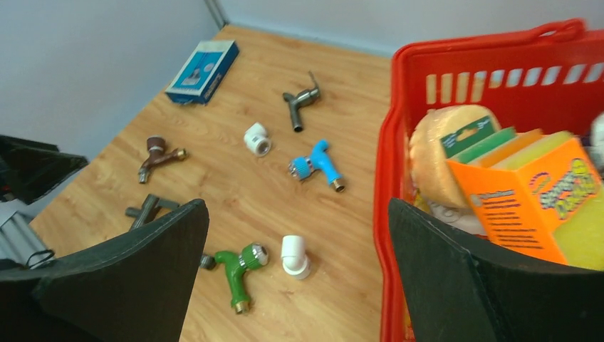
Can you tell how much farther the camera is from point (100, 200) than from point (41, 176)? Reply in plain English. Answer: 288 millimetres.
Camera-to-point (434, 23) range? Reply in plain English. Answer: I'd say 564 millimetres.
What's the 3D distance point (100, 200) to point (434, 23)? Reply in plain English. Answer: The distance is about 764 millimetres.
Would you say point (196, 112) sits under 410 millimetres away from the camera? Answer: nope
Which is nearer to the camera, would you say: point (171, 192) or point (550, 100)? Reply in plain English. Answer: That would be point (550, 100).
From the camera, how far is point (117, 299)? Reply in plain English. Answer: I'd say 77 millimetres.
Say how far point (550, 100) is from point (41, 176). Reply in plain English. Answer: About 582 millimetres.
